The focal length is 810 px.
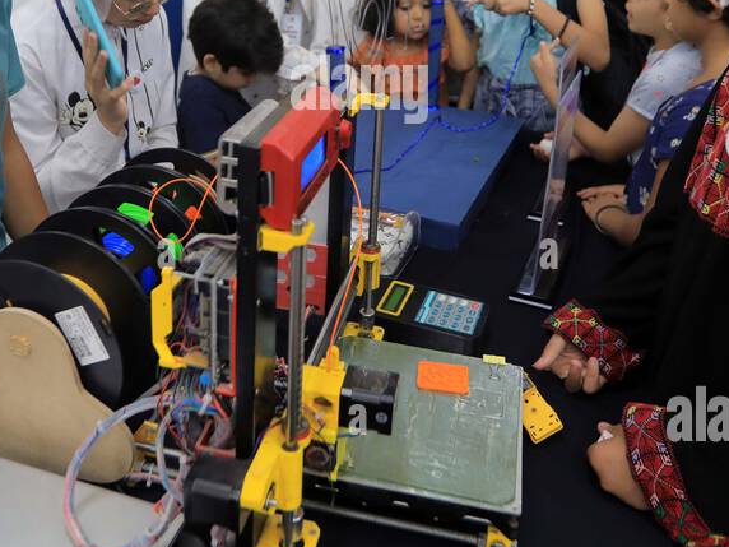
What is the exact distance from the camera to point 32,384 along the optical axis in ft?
3.21

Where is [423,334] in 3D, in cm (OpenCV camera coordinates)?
(9, 9, 128)

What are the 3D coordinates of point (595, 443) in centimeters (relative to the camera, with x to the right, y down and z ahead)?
(32, 22, 117)

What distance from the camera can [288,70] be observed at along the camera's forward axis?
92.3 inches

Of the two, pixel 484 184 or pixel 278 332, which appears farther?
pixel 484 184

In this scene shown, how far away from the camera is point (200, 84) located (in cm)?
202

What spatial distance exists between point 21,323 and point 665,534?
2.67 feet

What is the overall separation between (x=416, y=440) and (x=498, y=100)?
5.39 ft

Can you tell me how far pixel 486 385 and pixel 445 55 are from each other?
172 centimetres

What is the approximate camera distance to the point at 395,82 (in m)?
2.13

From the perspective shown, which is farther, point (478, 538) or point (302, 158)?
point (478, 538)

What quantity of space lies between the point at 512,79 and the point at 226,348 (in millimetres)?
1781

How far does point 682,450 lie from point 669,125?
0.76 m

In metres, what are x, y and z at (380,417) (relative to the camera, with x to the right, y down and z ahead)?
(0.02, 0.16, 1.00)

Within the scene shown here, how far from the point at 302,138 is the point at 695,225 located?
23.0 inches

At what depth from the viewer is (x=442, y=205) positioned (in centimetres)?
170

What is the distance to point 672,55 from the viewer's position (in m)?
1.76

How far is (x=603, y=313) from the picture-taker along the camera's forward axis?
1.32m

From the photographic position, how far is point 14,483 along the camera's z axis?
0.97 meters

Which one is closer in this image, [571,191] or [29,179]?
[29,179]

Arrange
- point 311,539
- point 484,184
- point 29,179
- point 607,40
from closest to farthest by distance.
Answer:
point 311,539
point 29,179
point 484,184
point 607,40

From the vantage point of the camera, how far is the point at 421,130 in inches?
84.8

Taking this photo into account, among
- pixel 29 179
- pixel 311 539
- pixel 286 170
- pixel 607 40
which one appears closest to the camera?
pixel 286 170
